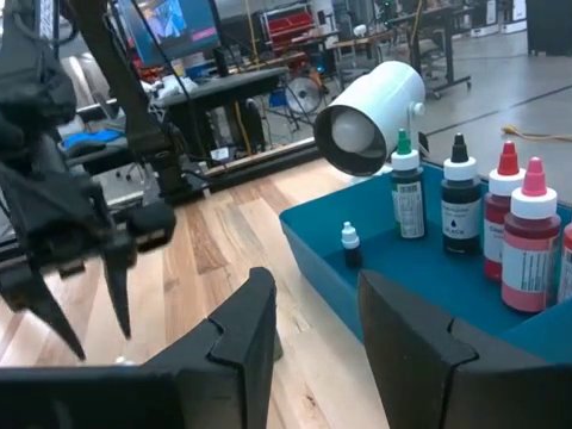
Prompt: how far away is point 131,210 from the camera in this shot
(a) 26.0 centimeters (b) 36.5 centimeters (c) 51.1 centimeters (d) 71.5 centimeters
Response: b

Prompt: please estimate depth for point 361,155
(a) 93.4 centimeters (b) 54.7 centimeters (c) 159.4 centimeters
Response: b

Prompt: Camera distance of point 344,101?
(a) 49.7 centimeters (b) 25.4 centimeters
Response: a

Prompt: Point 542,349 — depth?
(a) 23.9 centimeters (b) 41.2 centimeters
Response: a

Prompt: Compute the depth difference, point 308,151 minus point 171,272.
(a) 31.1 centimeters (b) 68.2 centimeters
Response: a

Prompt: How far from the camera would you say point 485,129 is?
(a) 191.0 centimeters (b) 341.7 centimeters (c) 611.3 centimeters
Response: b

